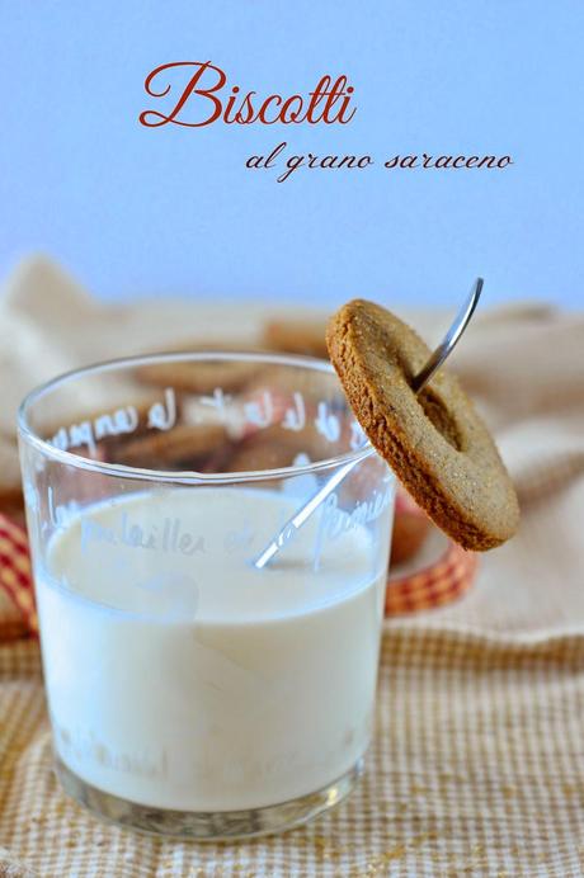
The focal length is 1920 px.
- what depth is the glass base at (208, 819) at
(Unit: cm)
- 43.8 centimeters.
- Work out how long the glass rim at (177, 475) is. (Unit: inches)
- 3.0 inches.
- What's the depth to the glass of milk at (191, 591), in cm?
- 41.5 centimeters.
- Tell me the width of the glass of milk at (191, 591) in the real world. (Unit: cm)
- 7.8 centimeters.
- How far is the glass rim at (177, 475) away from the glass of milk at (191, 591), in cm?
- 3.2 centimeters.
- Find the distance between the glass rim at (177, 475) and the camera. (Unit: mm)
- 397 millimeters.
